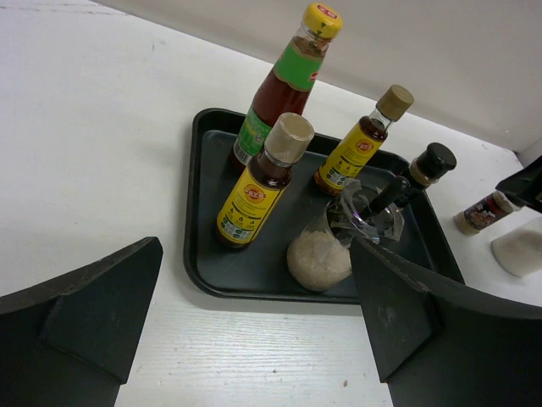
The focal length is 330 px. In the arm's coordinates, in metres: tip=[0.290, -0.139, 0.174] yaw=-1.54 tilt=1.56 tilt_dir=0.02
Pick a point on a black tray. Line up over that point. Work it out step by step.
Black tray: pixel (255, 273)
Where the gripper would land: (180, 344)
Gap right in the image ≈ 0.062 m
Gap up in the image ≈ 0.073 m
Image right, in the arm's axes = (cos(yaw), sin(yaw)) = (cos(-1.54), sin(-1.54)) = (0.031, -1.000)
Image up, in the arm's axes = (-sin(yaw), cos(yaw)) = (1.000, 0.031)
Move = gap right · image right + gap up · image up = 0.062 · (0.031, -1.000) + 0.073 · (1.000, 0.031) = (0.075, -0.060) m
New position = tip + move = (0.290, -0.139) + (0.075, -0.060) = (0.365, -0.199) m
Distance to move = √(0.075² + (-0.060)²) = 0.096 m
Lined up to begin with (within 0.02 m)? 0.096 ≥ 0.02, so no
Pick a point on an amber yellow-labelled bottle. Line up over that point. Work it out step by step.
Amber yellow-labelled bottle: pixel (367, 135)
Where the gripper would land: (180, 344)
Gap right in the image ≈ 0.148 m
Gap up in the image ≈ 0.204 m
Image right, in the arm's axes = (cos(yaw), sin(yaw)) = (cos(-1.54), sin(-1.54)) = (0.031, -1.000)
Image up, in the arm's axes = (-sin(yaw), cos(yaw)) = (1.000, 0.031)
Move = gap right · image right + gap up · image up = 0.148 · (0.031, -1.000) + 0.204 · (1.000, 0.031) = (0.209, -0.142) m
New position = tip + move = (0.290, -0.139) + (0.209, -0.142) = (0.499, -0.281) m
Distance to move = √(0.209² + (-0.142)²) = 0.253 m
Lined up to begin with (within 0.02 m)? 0.253 ≥ 0.02, so no
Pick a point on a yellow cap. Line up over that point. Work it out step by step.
Yellow cap: pixel (323, 20)
Where the gripper would land: (180, 344)
Gap right in the image ≈ 0.042 m
Gap up in the image ≈ 0.199 m
Image right, in the arm's axes = (cos(yaw), sin(yaw)) = (cos(-1.54), sin(-1.54)) = (0.031, -1.000)
Image up, in the arm's axes = (-sin(yaw), cos(yaw)) = (1.000, 0.031)
Move = gap right · image right + gap up · image up = 0.042 · (0.031, -1.000) + 0.199 · (1.000, 0.031) = (0.200, -0.036) m
New position = tip + move = (0.290, -0.139) + (0.200, -0.036) = (0.490, -0.175) m
Distance to move = √(0.200² + (-0.036)²) = 0.203 m
Lined up to begin with (within 0.02 m)? 0.203 ≥ 0.02, so no
